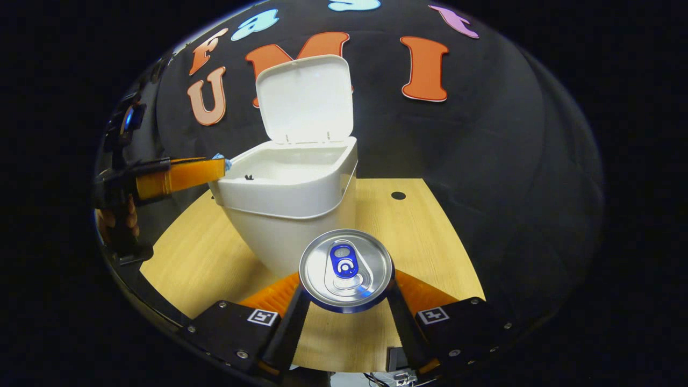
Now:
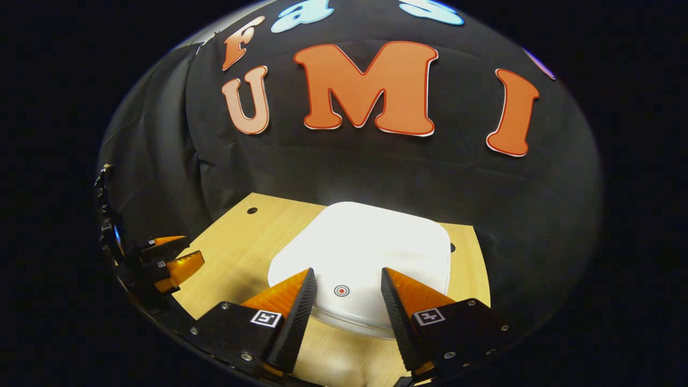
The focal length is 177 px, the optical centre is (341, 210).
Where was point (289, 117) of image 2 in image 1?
[241, 103]
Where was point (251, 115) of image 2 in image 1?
[211, 108]
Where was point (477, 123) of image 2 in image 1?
[391, 80]
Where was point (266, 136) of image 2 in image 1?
[223, 123]
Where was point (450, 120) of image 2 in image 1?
[366, 81]
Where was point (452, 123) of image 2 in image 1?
[368, 84]
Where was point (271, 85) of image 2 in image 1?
[227, 80]
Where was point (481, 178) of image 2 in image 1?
[408, 125]
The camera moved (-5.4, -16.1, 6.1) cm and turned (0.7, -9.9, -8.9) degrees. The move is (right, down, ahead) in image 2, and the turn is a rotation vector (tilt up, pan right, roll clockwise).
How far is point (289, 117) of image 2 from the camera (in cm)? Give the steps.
Same point in image 1: (241, 103)
Lens distortion: too large to triangulate
Depth by eye ≈ 44.7 cm
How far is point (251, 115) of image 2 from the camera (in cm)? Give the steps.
Same point in image 1: (211, 108)
Lens distortion: too large to triangulate
Depth by eye ≈ 47.2 cm
